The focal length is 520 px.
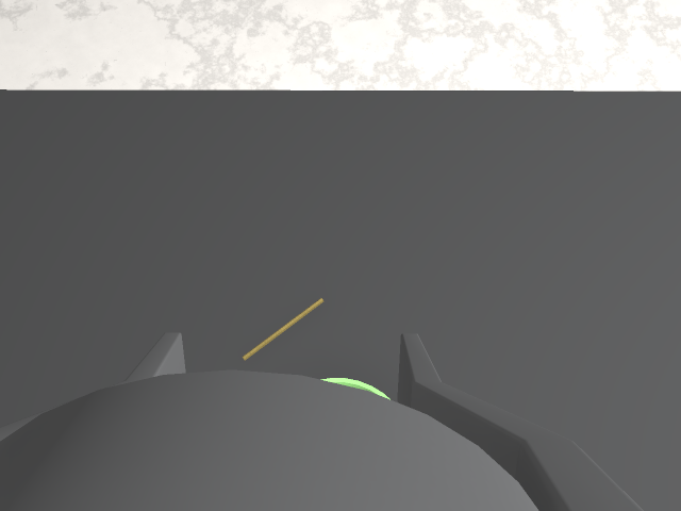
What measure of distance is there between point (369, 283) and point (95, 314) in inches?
8.77

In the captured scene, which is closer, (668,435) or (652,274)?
(668,435)

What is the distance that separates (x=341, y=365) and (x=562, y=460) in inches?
13.13

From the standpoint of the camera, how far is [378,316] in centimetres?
41.8

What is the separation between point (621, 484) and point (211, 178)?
1.331 feet

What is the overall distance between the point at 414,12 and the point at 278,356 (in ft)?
4.769

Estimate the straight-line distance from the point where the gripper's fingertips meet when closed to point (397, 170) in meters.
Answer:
0.359

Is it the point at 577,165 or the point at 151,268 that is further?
the point at 577,165

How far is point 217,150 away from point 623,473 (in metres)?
0.417

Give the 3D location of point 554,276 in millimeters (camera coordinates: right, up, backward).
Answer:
(179, -17, -431)

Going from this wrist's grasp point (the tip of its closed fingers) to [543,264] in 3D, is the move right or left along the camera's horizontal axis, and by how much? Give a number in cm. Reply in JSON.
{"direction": "right", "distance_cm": 18.1}

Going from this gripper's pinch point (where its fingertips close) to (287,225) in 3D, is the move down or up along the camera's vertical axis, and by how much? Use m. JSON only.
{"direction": "up", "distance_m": 0.052}

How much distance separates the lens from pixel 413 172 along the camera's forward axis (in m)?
0.459

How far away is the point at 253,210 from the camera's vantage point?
44.6cm

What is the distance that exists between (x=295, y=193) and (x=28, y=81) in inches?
55.31

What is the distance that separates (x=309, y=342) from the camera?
1.346ft

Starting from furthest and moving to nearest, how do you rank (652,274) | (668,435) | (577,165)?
(577,165)
(652,274)
(668,435)

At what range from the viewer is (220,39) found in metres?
1.532

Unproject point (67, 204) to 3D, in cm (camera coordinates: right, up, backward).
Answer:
(-23.5, 4.4, -44.5)

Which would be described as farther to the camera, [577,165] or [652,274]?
[577,165]

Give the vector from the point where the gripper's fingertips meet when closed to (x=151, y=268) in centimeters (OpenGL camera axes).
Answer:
(-14.5, 1.5, -30.7)

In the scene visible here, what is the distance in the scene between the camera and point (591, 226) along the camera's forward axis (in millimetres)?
445

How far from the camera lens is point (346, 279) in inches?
16.81

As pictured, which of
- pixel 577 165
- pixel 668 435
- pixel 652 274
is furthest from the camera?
pixel 577 165

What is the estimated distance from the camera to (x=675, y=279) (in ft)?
1.415

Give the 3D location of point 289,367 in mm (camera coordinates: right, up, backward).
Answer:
(-40, -88, -404)

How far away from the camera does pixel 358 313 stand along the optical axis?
1.372 feet
